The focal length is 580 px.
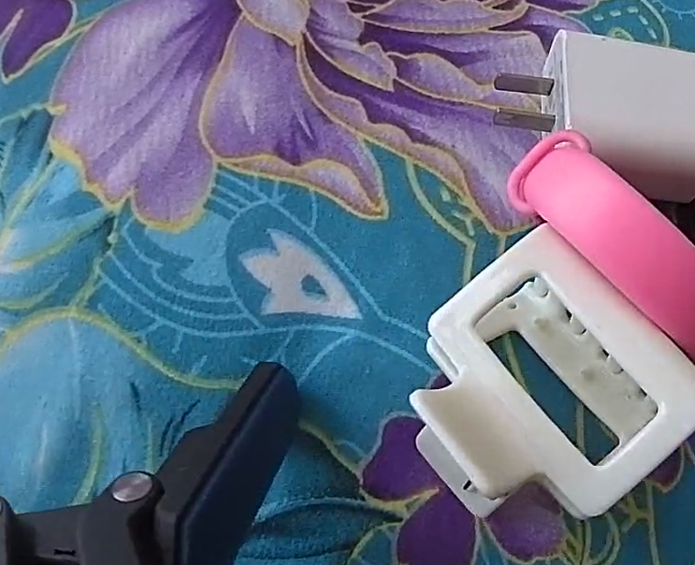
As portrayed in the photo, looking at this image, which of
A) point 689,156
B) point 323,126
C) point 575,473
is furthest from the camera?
point 323,126

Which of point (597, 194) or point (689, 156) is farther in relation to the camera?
point (689, 156)

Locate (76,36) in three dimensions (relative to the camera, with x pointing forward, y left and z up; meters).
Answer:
(0.154, 0.089, 0.071)

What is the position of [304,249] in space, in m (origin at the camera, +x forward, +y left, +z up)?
(0.135, 0.010, 0.008)

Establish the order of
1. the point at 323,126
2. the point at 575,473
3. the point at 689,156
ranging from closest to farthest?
the point at 575,473 < the point at 689,156 < the point at 323,126

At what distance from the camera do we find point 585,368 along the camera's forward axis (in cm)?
10.4

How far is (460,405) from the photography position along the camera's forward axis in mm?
103

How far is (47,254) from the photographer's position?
0.436ft

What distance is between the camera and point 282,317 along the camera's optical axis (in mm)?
129

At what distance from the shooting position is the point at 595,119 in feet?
0.404

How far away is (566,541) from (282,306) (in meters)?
0.083

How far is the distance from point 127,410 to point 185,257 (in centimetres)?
3.8

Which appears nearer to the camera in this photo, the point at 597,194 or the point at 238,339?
the point at 597,194

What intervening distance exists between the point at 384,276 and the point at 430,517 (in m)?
0.055

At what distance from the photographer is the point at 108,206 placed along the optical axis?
0.451 feet

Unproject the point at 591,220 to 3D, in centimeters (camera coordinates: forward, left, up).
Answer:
(9.9, -4.5, 1.1)

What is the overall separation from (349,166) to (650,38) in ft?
0.371

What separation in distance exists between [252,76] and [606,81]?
0.095 meters

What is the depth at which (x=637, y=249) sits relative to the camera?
0.094 metres

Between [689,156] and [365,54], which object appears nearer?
[689,156]

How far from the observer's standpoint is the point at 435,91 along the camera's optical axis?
152 millimetres

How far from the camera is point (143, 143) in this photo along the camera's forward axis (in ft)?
0.471

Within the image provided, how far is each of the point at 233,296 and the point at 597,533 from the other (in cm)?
9.9
